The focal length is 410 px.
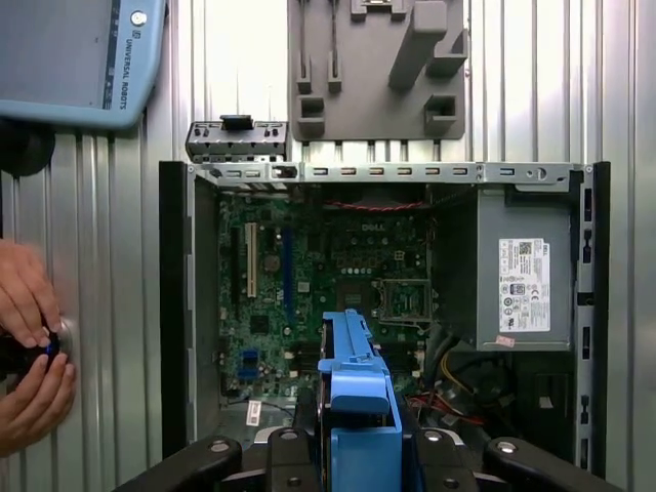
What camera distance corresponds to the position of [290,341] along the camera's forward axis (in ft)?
1.566

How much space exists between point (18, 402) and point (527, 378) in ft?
1.856

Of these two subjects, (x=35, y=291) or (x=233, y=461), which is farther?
(x=35, y=291)

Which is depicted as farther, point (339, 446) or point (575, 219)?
point (575, 219)

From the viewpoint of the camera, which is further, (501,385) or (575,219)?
(501,385)

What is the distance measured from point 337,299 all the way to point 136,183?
0.284 meters

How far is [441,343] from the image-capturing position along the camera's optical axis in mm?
475

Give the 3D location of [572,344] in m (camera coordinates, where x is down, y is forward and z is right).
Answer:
(0.077, 0.332, 0.202)

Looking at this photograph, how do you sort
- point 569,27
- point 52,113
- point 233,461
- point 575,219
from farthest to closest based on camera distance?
point 569,27 → point 52,113 → point 575,219 → point 233,461

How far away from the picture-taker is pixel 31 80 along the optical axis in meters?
0.461

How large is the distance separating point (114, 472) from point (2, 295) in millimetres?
252

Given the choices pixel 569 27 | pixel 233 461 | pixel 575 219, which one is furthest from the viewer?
pixel 569 27

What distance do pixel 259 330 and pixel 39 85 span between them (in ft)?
1.247

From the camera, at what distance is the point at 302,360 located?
0.473m

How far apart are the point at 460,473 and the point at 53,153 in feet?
1.872

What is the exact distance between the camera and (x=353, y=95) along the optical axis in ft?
1.587

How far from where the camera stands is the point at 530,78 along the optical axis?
1.621 feet

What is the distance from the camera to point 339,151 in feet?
1.622

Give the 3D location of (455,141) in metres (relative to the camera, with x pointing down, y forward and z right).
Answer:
(-0.134, 0.493, 0.156)

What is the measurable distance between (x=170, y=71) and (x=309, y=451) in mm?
512

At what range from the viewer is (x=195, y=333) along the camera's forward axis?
1.080ft

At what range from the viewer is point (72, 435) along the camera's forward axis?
1.641 feet

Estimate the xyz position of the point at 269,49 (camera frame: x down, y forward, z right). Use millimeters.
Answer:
(-247, 493, -72)
